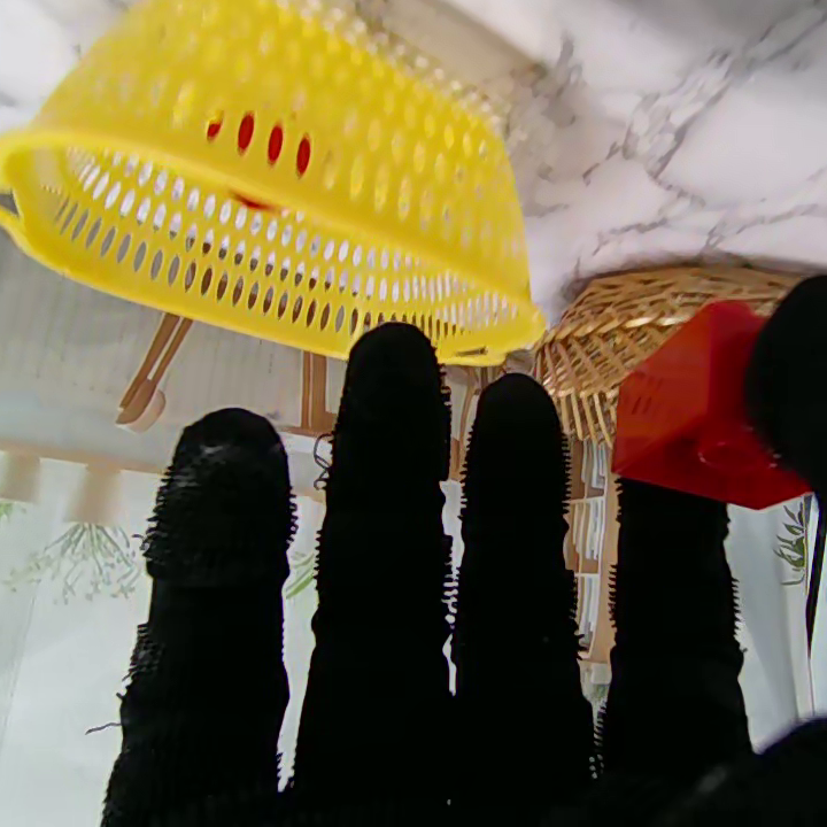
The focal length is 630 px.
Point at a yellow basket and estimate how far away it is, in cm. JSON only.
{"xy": [253, 174], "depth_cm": 13.9}
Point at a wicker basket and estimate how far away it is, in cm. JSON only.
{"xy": [631, 311], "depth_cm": 29.6}
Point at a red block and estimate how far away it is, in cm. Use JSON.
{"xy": [692, 449], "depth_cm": 9.3}
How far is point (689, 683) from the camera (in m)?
0.10
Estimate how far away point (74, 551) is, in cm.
53.3
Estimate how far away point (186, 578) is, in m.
0.09
